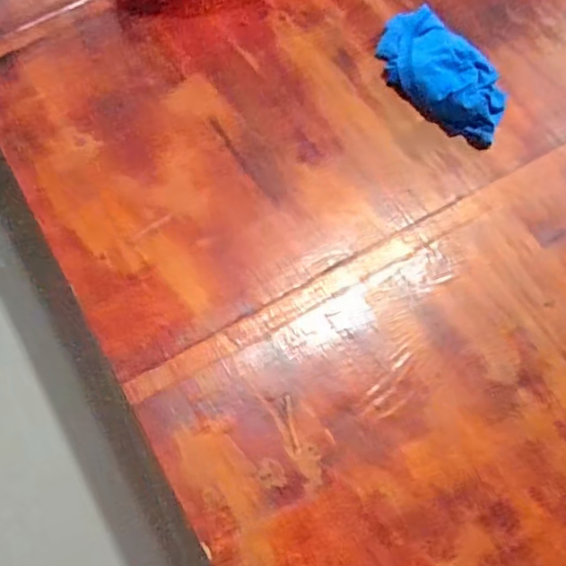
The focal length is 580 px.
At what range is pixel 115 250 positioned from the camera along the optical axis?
0.609 metres

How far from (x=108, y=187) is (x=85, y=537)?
2.363ft

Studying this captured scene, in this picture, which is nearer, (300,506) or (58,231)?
(300,506)

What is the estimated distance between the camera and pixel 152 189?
633 mm

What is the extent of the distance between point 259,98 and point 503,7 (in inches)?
13.02

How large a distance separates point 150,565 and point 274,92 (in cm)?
80.6

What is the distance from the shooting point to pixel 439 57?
0.668m

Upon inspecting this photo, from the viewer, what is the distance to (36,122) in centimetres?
65.6

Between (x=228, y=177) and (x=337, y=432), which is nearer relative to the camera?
(x=337, y=432)

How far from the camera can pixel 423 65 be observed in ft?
2.202

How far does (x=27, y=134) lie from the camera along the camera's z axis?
64.8 centimetres

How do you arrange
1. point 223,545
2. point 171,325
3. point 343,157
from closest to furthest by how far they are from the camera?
point 223,545
point 171,325
point 343,157

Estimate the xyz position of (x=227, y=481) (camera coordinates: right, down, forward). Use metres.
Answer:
(-0.053, 0.189, 0.541)

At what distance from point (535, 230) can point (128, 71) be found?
500 mm

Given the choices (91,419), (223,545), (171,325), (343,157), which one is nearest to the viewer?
(223,545)

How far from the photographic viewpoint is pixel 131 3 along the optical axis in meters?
0.721

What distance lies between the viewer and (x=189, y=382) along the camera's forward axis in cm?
57.3

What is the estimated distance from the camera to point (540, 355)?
0.593 metres

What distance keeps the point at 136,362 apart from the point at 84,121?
294 mm

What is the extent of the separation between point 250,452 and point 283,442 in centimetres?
3.4

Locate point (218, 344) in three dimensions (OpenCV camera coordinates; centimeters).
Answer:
(-6.6, 6.4, 58.6)

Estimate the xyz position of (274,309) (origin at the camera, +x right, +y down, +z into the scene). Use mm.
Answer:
(-10, 27, 598)

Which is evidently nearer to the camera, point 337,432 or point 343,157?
point 337,432
